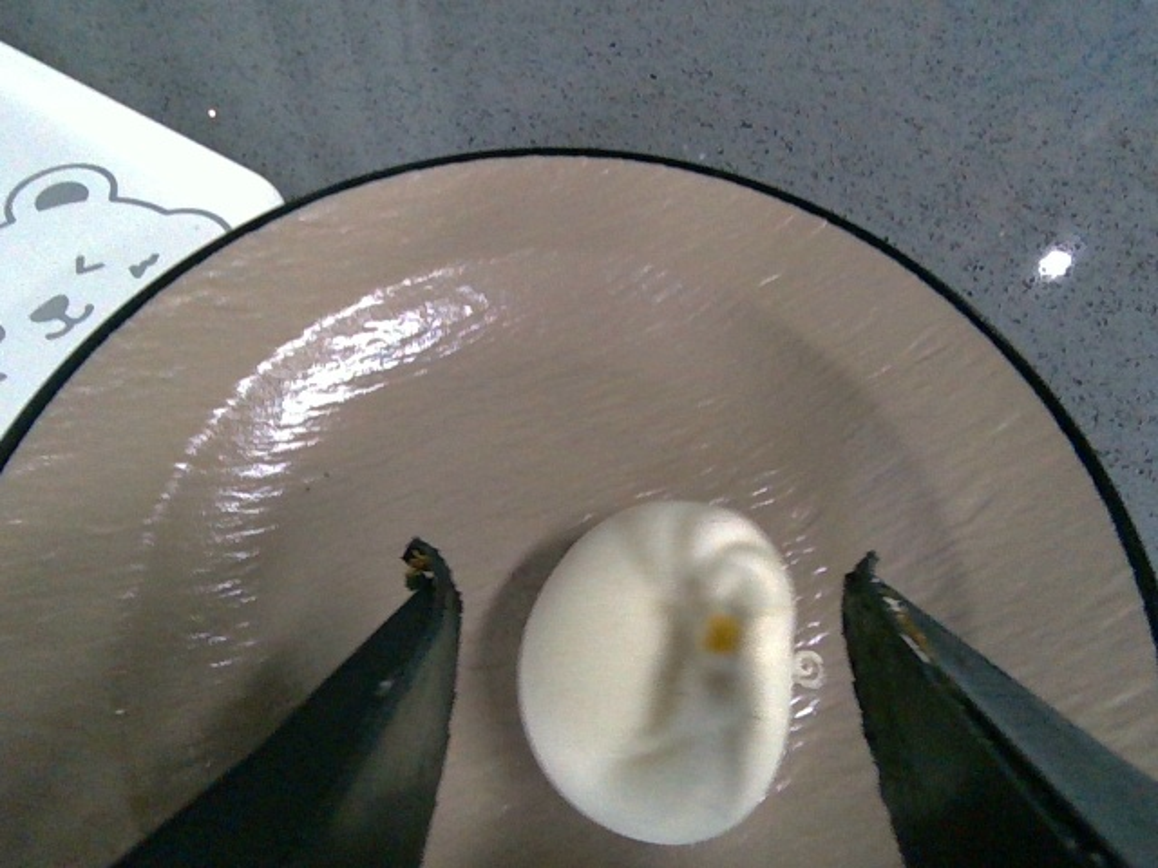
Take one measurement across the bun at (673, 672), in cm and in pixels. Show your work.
Real size ≈ 4.7 cm
Edge pixels: (518, 668), (793, 676)
Apparent size = √((793 - 518)² + (676 - 668)²) = 275 px
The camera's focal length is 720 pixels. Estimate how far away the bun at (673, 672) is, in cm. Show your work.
Depth = focal length · real size / apparent size = 720 · 4.7 / 275 = 12.3 cm
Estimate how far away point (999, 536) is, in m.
0.137
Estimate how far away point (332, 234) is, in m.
0.177
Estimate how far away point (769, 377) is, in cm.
17.0
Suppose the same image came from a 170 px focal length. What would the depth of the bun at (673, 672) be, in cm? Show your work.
Depth = focal length · real size / apparent size = 170 · 4.7 / 275 = 2.9 cm
